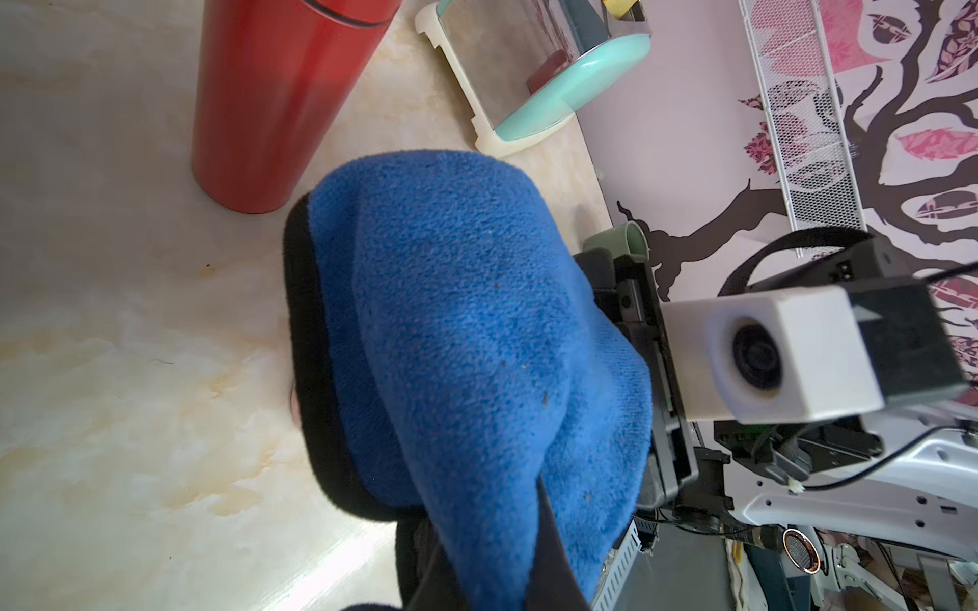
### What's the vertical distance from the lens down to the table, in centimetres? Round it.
30

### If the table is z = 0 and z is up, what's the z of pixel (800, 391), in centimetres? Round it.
28

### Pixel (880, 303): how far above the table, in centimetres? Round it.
30

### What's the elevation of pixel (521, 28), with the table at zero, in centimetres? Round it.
12

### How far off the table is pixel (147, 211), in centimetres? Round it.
0

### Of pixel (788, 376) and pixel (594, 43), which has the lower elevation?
pixel (594, 43)

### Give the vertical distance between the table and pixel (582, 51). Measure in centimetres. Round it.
16

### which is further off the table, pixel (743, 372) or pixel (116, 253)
pixel (743, 372)

